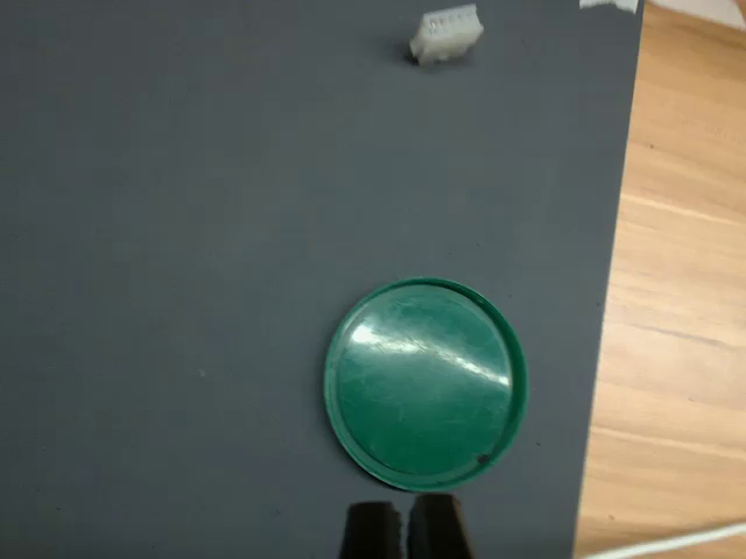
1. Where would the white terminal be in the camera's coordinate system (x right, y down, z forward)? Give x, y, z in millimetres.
31, -105, 304
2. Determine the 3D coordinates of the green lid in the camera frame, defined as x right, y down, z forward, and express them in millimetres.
21, 42, 298
